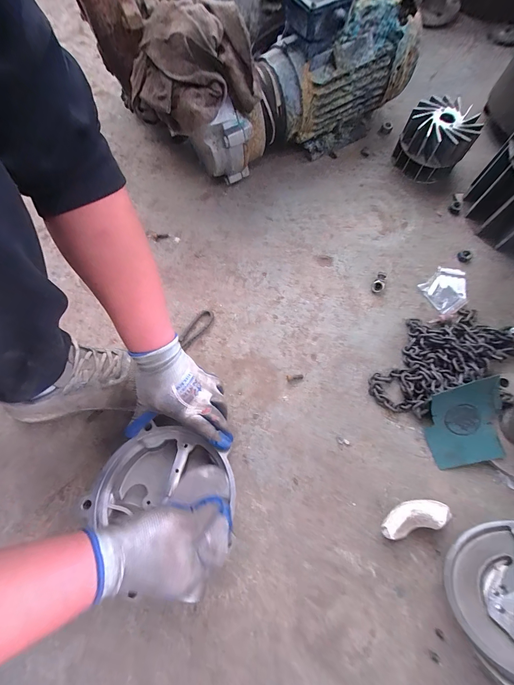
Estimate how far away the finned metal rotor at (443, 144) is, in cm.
62.9
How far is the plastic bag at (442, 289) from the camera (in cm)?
57.5
